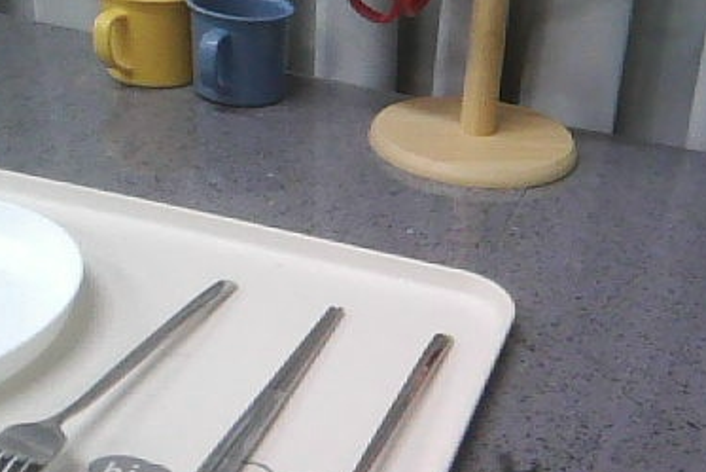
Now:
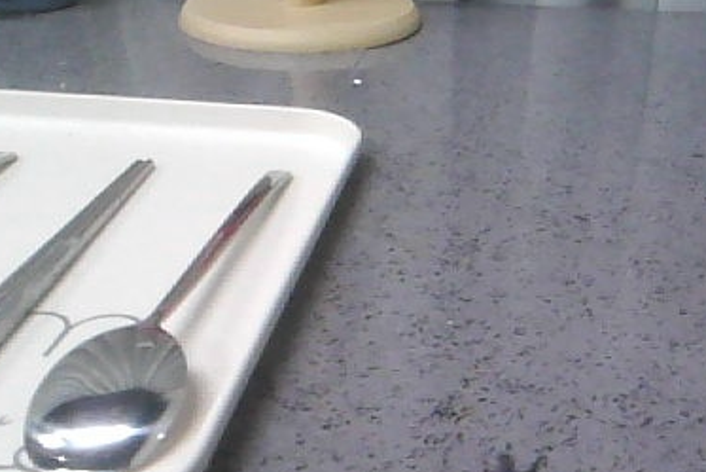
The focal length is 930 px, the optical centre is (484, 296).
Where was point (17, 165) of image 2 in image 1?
[237, 295]
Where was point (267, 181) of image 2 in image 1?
[434, 348]
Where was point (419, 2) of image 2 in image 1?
[577, 135]
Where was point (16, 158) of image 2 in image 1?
[236, 288]
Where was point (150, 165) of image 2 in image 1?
[340, 313]
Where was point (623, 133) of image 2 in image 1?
out of view
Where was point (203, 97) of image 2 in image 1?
[384, 232]
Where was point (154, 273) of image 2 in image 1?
[339, 434]
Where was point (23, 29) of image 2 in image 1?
[239, 127]
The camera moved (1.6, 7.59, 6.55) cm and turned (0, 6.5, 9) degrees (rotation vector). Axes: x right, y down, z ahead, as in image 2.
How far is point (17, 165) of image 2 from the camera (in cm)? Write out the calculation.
Same point in image 1: (237, 295)
Lens distortion: small
Corrected for the turn = (237, 295) rotated by (0, -6.5, -9) degrees = (124, 344)
Shift in y = 344 - 165 = 179 px
Pixels from centre = 344 - 296 = 48 px
Depth = (focal length × move down - pixels from centre × move ahead) / shift = (930 × 7.59 - 48 × 6.55) / 179 = (7058.7 - 314.4) / 179 = 6744.3 / 179 = 37.7 cm
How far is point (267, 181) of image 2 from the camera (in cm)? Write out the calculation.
Same point in image 1: (434, 348)
Lens distortion: small
Corrected for the turn = (434, 348) rotated by (0, -6.5, -9) degrees = (336, 364)
Shift in y = 364 - 181 = 183 px
Pixels from centre = 364 - 296 = 68 px
Depth = (focal length × move down - pixels from centre × move ahead) / shift = (930 × 7.59 - 68 × 6.55) / 183 = (7058.7 - 445.4) / 183 = 6613.3 / 183 = 36.1 cm
